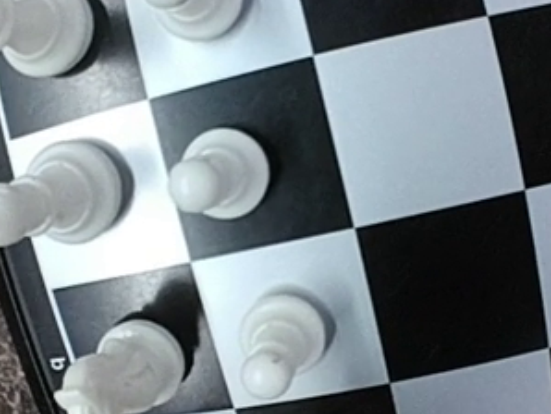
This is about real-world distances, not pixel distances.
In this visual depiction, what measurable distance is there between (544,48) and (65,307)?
105 millimetres

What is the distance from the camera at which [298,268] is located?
11.6 centimetres

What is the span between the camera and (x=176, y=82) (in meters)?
0.113

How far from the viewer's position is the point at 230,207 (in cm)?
10.8

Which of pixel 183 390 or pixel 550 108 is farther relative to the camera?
pixel 183 390

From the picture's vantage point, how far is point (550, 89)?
0.103m

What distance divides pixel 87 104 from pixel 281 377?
0.062 m

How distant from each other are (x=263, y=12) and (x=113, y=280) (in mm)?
59

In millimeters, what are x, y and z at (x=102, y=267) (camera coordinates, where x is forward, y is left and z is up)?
(122, 34, -12)

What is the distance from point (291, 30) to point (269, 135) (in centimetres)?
1.9

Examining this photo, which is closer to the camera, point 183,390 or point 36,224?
point 36,224

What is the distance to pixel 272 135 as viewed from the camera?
0.112m

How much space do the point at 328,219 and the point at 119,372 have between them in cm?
4.6

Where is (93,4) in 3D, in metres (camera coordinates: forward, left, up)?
(0.113, 0.035, 0.038)

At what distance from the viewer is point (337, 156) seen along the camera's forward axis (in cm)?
11.1

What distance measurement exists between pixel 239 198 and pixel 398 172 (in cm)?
2.8

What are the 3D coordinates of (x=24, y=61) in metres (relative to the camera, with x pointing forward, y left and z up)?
(0.108, 0.046, 0.026)

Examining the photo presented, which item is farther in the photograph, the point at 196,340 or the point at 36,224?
the point at 196,340

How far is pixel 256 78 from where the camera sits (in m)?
0.111

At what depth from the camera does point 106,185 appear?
0.371 feet

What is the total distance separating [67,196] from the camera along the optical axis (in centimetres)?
10.7
